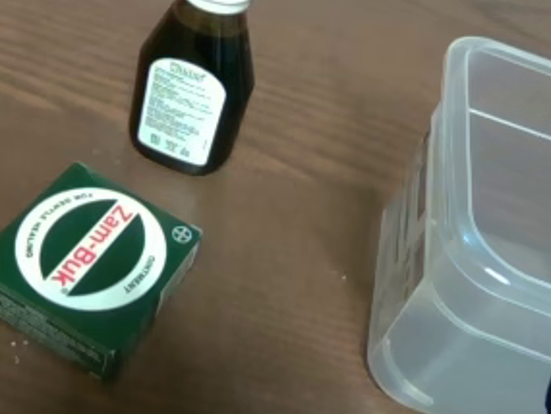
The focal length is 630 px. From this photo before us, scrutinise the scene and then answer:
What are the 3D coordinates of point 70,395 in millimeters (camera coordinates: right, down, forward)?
(-74, 67, 227)

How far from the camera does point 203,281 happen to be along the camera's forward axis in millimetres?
272

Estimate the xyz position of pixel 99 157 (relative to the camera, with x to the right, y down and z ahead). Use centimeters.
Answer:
(-8.5, -2.4, 29.8)

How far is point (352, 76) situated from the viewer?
1.309 feet

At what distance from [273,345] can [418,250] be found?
77mm

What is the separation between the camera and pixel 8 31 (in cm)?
33.6

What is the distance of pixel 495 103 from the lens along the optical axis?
256mm

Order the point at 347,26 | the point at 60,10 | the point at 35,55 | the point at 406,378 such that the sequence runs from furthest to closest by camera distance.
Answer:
the point at 347,26 → the point at 60,10 → the point at 35,55 → the point at 406,378

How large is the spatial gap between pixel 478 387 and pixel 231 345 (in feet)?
0.307

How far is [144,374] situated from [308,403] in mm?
65

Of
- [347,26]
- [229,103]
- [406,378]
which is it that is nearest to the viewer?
[406,378]

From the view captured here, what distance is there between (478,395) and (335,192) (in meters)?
0.126

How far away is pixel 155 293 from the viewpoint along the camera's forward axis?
0.234 meters

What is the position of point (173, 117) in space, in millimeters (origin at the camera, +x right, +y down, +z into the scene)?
(-46, -41, 279)

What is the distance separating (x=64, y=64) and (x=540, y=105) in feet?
0.776

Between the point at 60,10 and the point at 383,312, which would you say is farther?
the point at 60,10

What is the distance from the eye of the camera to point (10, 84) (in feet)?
1.024

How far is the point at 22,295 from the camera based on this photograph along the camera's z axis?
21.9 centimetres

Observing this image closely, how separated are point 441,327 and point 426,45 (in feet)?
0.938

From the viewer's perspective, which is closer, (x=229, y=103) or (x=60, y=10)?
(x=229, y=103)

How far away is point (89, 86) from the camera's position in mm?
327

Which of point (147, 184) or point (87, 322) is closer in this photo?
point (87, 322)

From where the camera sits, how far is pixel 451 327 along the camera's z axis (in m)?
0.212
